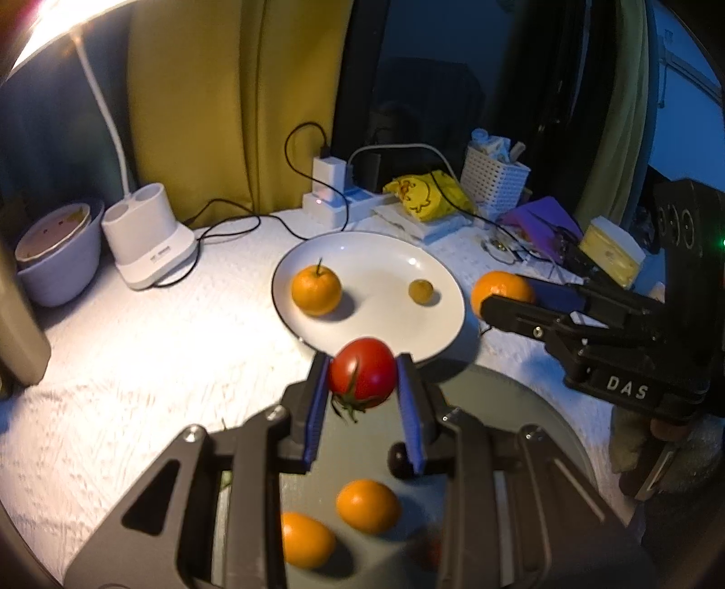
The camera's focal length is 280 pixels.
With the white plate at [376, 267] as reference, answer right or left: where is the orange at [494, 283] in the image? -> Right.
Could you work out how the white plate at [376, 267] must move to reach the red tomato at [363, 371], in terms of the camera's left/right, up/down and forward/back? -> Left by 0.6 inches / down by 2.3 inches / back by 7.9 inches.
Destination is the red tomato at [363, 371]. Moving the orange at [494, 283] there: closer to the camera or farther from the camera? -> Closer.
Is the red tomato at [363, 371] over 3 inches across? (yes/no) -> No.
